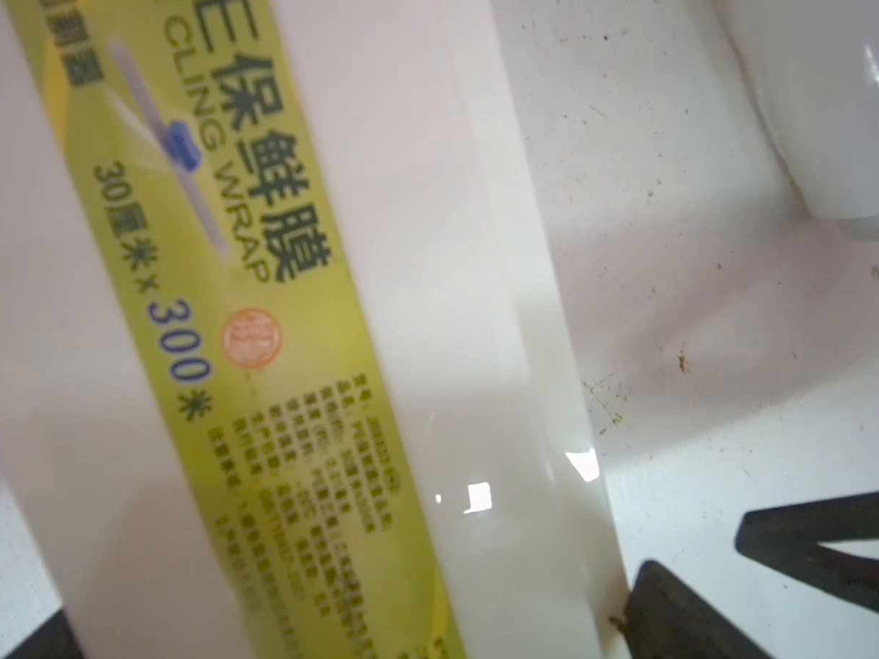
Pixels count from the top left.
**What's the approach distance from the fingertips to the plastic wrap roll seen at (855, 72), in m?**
roughly 0.117 m

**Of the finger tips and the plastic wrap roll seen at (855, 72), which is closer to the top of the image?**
the plastic wrap roll seen at (855, 72)

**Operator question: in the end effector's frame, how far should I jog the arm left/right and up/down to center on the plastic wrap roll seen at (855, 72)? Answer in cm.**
right: 16.1 cm; up: 8.2 cm

